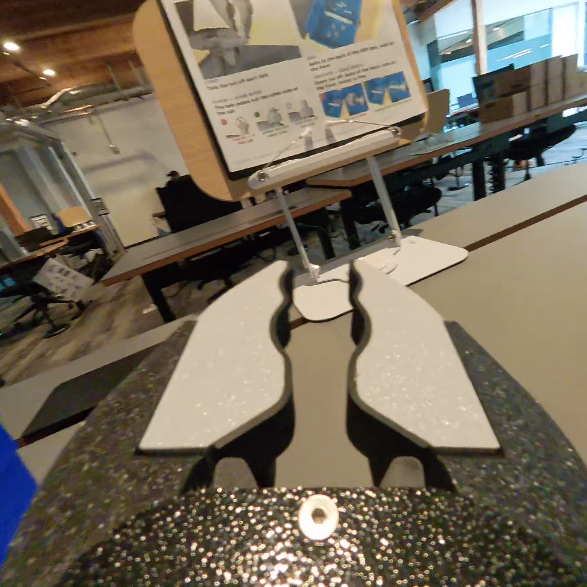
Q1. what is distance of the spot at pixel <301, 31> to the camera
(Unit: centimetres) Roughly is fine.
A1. Estimated at 41 cm.

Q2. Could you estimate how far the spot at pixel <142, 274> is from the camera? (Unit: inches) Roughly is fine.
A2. I'd say 63 in.

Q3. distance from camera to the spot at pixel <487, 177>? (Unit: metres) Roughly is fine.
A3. The spot at pixel <487, 177> sits about 3.02 m away.

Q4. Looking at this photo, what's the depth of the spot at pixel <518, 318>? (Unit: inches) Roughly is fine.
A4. Roughly 10 in.

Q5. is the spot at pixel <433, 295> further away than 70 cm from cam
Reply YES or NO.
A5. NO.

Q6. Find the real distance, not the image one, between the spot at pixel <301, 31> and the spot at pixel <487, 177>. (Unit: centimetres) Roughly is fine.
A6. Estimated: 332 cm.

